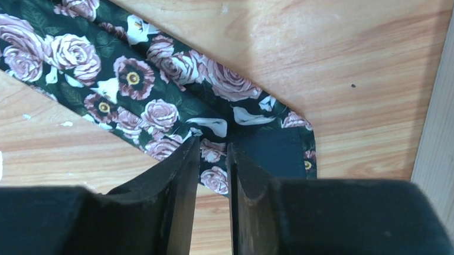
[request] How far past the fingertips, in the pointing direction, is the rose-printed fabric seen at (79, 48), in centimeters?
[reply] About 2.9 centimeters along the axis.
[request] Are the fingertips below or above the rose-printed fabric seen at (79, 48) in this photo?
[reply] The fingertips appear below the rose-printed fabric seen at (79, 48) in the photo.
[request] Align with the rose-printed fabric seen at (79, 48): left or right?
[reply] For the rose-printed fabric seen at (79, 48), it's left.
